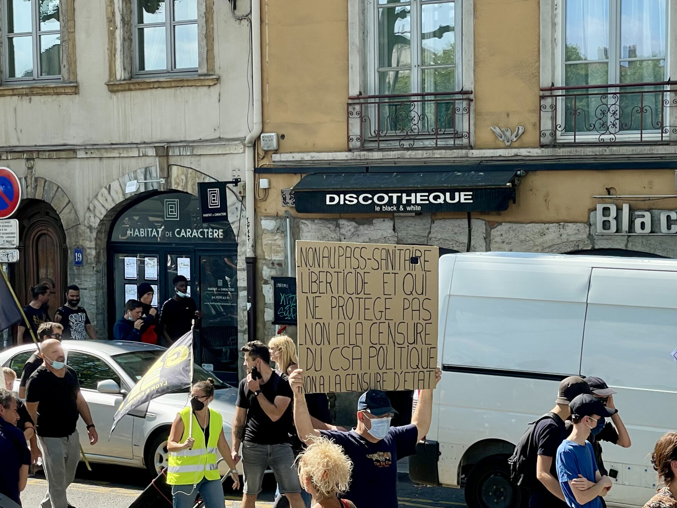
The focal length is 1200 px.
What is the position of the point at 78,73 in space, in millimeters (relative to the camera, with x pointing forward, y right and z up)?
(19557, -4164, 2881)

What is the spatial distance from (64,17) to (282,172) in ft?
15.9

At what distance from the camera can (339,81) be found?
17.2 m

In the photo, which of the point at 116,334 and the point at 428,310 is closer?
the point at 428,310

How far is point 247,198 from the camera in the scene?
58.9 ft

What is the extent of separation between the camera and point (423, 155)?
16.5 meters

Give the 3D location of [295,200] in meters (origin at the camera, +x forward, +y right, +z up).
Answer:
(17.21, -0.62, 0.76)

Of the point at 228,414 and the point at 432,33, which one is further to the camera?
the point at 432,33

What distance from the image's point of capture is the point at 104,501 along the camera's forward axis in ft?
38.7

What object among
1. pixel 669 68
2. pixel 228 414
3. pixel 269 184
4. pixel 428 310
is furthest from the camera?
pixel 269 184

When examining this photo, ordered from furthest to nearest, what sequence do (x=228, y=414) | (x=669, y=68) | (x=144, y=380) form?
(x=669, y=68), (x=228, y=414), (x=144, y=380)

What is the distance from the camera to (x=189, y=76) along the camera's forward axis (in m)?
18.6

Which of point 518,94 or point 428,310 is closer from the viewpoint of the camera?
point 428,310

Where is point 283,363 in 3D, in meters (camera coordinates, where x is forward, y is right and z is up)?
(9.86, -0.45, -0.90)

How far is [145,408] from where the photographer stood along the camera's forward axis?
12041mm

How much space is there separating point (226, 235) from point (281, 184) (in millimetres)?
1480

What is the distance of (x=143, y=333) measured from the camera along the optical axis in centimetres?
1741

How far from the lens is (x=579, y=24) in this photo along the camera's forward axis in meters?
15.7

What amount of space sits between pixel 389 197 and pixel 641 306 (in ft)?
22.0

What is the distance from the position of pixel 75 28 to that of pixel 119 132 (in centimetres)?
186

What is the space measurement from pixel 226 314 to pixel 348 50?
4.52 m

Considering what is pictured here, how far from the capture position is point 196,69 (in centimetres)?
1874

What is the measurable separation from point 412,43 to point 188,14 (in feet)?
12.9
